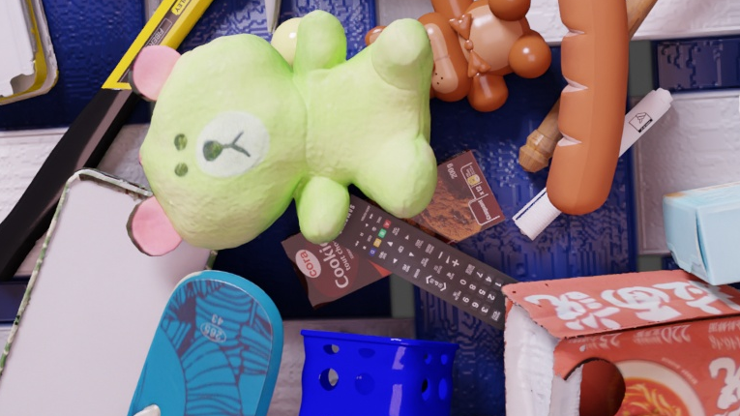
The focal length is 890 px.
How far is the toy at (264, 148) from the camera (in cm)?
56.0
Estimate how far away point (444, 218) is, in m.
0.591
